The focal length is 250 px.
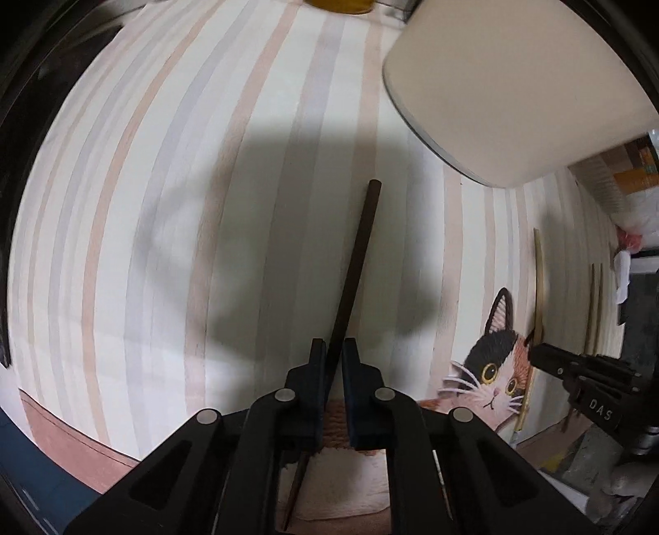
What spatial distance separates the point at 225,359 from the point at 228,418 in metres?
0.053

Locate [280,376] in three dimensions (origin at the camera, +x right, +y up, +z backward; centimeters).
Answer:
(-2.6, -4.9, -11.9)

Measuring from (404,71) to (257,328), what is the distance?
0.185 metres

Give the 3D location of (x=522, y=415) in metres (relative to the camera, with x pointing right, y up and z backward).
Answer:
(0.172, -0.124, -0.155)

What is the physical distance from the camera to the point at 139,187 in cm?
10.6

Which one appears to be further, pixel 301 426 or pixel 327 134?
pixel 327 134

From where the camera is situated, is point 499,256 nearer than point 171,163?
No

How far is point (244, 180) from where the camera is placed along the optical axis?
4.63 inches

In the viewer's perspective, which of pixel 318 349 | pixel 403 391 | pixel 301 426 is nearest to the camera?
pixel 301 426

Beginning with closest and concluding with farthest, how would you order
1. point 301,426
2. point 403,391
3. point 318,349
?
1. point 301,426
2. point 318,349
3. point 403,391

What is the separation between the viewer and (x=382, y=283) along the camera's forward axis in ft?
0.428

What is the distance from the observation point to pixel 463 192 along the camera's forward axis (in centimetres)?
14.3

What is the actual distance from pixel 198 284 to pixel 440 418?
0.387 ft

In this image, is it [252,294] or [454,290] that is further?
[454,290]

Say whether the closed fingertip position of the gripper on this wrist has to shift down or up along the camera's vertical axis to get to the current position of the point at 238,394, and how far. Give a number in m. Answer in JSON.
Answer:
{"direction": "down", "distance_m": 0.025}

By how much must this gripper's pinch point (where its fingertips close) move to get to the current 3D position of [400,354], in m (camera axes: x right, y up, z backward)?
(0.037, -0.007, -0.001)

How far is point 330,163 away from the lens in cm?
12.6

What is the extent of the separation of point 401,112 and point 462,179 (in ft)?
0.194

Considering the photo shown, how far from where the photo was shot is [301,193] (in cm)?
12.3

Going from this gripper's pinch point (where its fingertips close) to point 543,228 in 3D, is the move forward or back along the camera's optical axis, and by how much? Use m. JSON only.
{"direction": "forward", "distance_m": 0.031}

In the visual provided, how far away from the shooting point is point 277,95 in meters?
0.121

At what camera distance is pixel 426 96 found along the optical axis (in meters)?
0.122

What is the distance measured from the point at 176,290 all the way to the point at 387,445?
0.115 meters

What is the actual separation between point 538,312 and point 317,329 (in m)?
0.179

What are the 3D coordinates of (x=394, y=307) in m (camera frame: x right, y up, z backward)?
(0.033, -0.015, -0.131)

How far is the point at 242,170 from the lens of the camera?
4.63 inches

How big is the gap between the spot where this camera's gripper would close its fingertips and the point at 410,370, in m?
0.048
